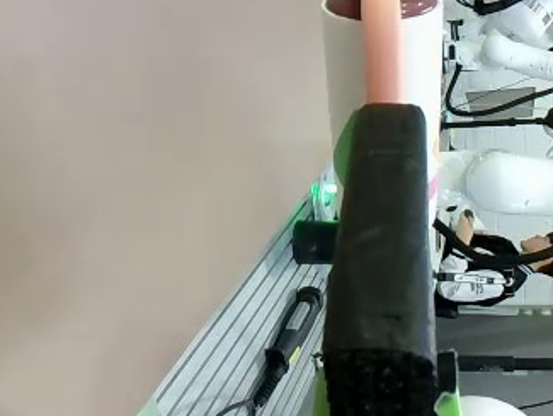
What's the 3D distance the surface at <478, 183> to the surface at <552, 333> in centimeters? Tell me briefly.
approx 343.1 cm

What's the 3D distance the surface at <385, 118> to the surface at <513, 162> in centimeters? Tell me briefly.
approx 99.1 cm

What's the 3D distance the surface at <92, 360> to the surface at <385, 323> in centimeters? Tell me briefly.
approx 28.2 cm

Estimate how far from the lens the surface at <513, 162> is. (in centimeters) Tell me briefly.
Estimated at 105.3 cm.

So how far away from us is the surface at <385, 323> in this picture in centimeters? Tell me briefly.
10.0 cm, roughly.

